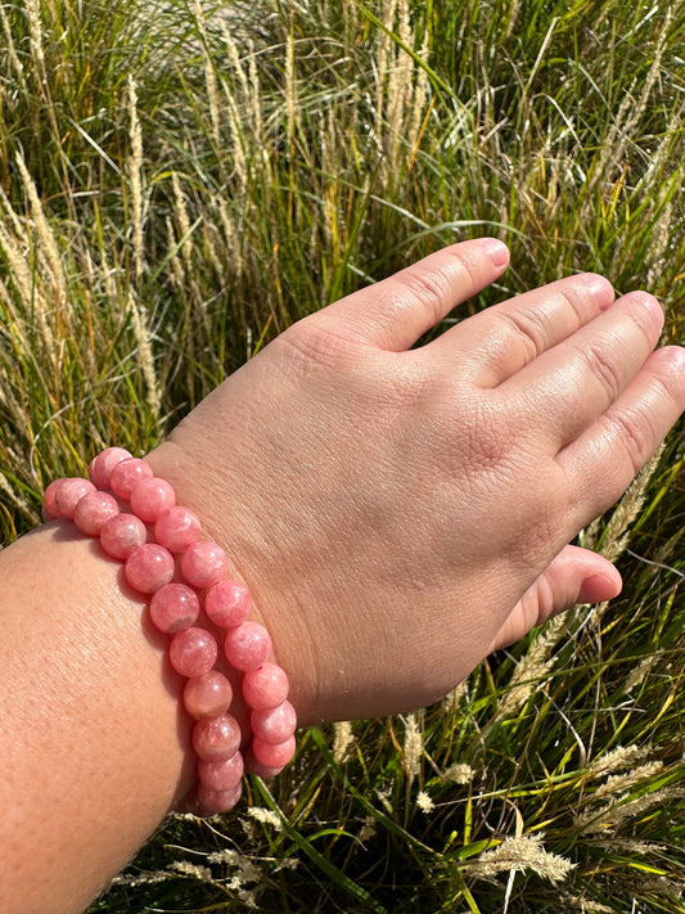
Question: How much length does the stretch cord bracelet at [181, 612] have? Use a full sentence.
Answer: Based on the photo, the length of the stretch cord bracelet at [181, 612] is estimated at 6.3 cm.

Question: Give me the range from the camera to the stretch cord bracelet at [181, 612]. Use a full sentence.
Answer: The stretch cord bracelet at [181, 612] is at a depth of 21.2 cm.

